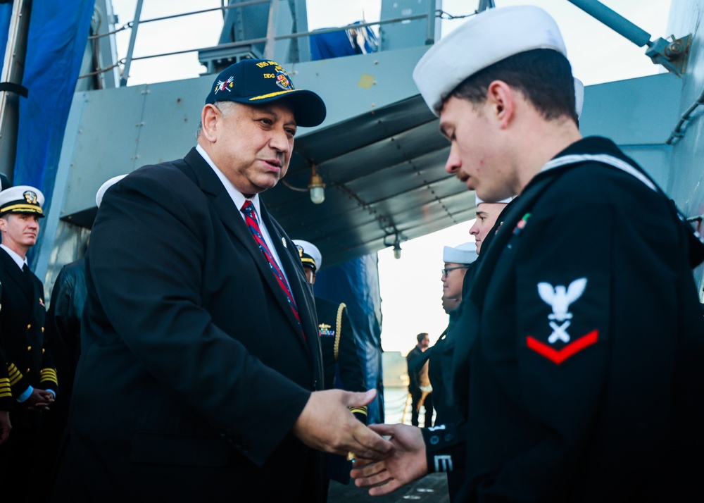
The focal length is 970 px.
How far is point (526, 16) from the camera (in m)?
1.42
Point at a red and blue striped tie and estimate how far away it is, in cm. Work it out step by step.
Position in the image: (269, 257)
Endpoints: (244, 202), (305, 339)
Size in the image = sqrt((305 - 244)^2 + (339 - 202)^2) = 150 px
True size ≈ 28.6 cm
Distance from the camera = focal length * true size / size in the image = 970 * 28.6 / 150 = 184.9 cm
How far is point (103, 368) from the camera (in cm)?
163.9
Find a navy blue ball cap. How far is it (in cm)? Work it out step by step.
Position in the image: (266, 90)
Endpoints: (220, 75), (325, 110)
Size in the image = sqrt((325 - 220)^2 + (110 - 75)^2) = 111 px
True size ≈ 21.9 cm
Distance from the camera = focal length * true size / size in the image = 970 * 21.9 / 111 = 191.4 cm
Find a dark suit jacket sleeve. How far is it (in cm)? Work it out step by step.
Position in the image: (174, 315)
Endpoints: (115, 187), (293, 461)
Size in the image = sqrt((293 - 115)^2 + (461 - 187)^2) = 327 px
True size ≈ 53.1 cm
Distance from the camera = focal length * true size / size in the image = 970 * 53.1 / 327 = 157.5 cm
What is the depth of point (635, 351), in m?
1.21
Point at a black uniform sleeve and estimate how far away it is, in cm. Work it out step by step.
Position in the image: (586, 344)
Endpoints: (556, 498), (615, 191)
Size in the image = sqrt((615 - 556)^2 + (498 - 191)^2) = 313 px
True size ≈ 39.2 cm
Distance from the camera = focal length * true size / size in the image = 970 * 39.2 / 313 = 121.5 cm
